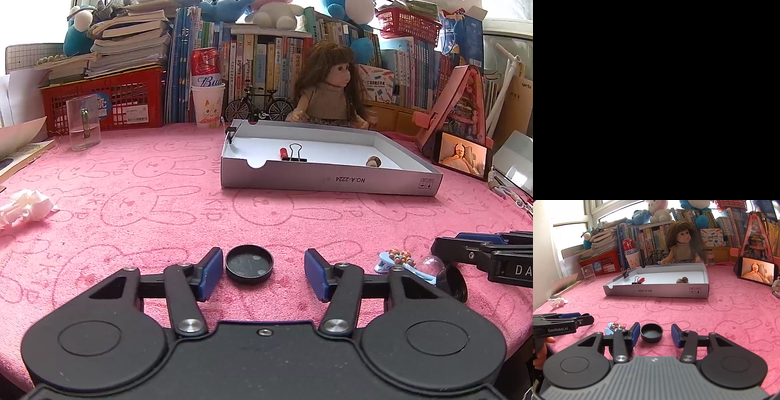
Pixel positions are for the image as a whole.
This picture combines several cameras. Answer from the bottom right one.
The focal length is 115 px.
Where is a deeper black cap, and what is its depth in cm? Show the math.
Location: (652, 334)
Edges: (650, 343), (652, 323)
Size in the image = √((652 − 650)² + (343 − 323)²) = 20 px
Actual size ≈ 2.8 cm
Distance from the camera = focal length × actual size / size in the image = 115 × 2.8 / 20 = 16.1 cm
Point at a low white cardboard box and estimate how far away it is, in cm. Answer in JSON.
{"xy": [656, 292], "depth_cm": 27.7}
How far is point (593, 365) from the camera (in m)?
0.045
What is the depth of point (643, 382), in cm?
4.0
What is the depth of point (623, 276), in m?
0.436
